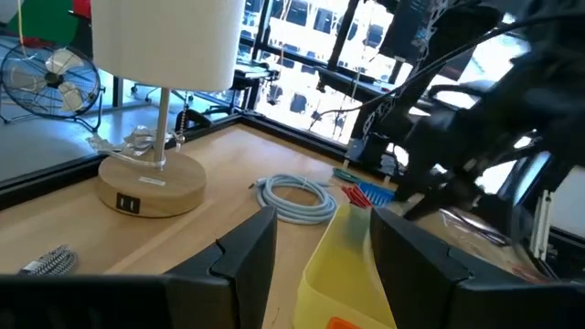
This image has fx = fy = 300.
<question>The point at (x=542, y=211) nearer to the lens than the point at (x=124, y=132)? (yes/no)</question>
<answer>Yes.</answer>
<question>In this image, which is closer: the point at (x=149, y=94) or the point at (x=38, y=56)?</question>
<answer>point at (x=38, y=56)</answer>
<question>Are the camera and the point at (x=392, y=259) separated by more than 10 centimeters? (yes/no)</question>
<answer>No.</answer>
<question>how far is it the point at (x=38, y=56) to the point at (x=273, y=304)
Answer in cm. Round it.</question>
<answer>277</answer>
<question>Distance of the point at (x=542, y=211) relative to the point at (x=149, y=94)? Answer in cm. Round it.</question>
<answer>362</answer>
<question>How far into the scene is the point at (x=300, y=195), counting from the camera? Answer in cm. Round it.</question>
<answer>54</answer>
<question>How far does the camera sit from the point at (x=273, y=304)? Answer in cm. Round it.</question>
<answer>31</answer>
